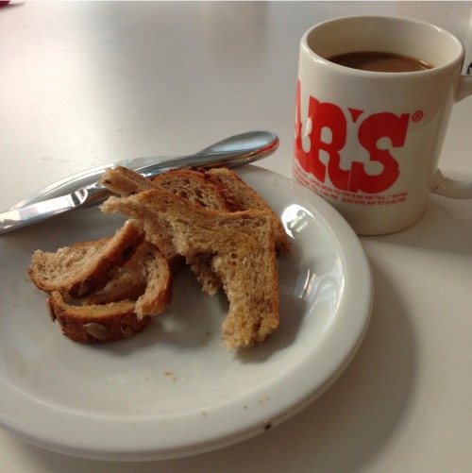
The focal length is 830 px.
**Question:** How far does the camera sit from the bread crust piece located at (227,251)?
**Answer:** 16.4 inches.

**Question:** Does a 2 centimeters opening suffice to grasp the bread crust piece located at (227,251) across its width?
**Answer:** No.

